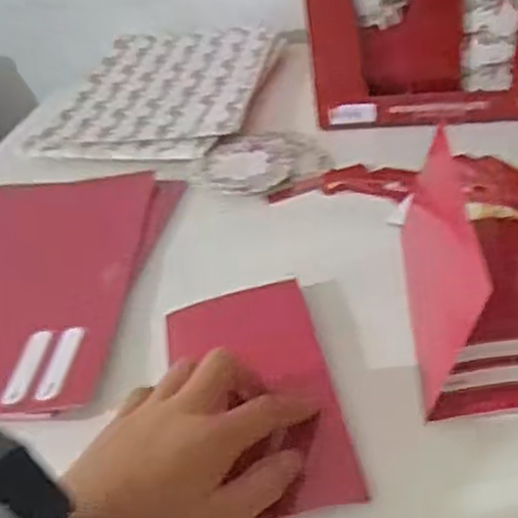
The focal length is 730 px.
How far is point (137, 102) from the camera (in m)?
0.692
